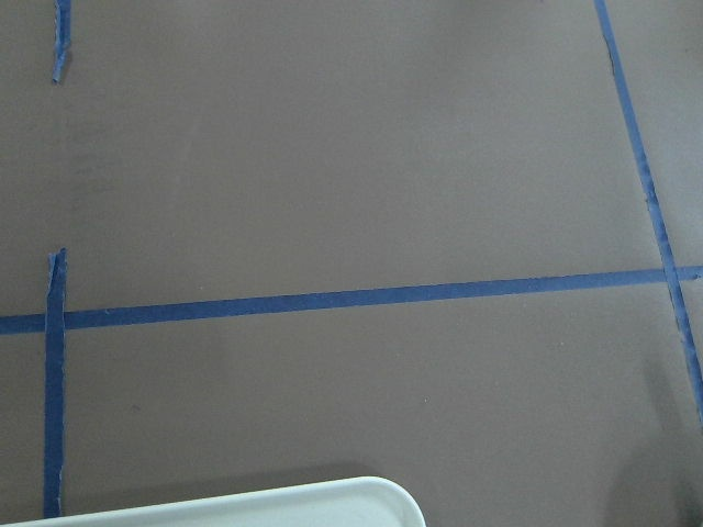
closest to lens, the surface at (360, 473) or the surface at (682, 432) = surface at (360, 473)
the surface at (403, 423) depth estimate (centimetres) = 30.5
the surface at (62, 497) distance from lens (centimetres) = 26.2
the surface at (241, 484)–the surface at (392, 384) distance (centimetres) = 10.2
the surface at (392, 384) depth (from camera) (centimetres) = 30.9
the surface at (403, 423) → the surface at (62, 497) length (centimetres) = 18.7
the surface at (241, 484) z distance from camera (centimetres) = 28.0
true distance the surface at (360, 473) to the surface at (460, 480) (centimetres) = 6.1
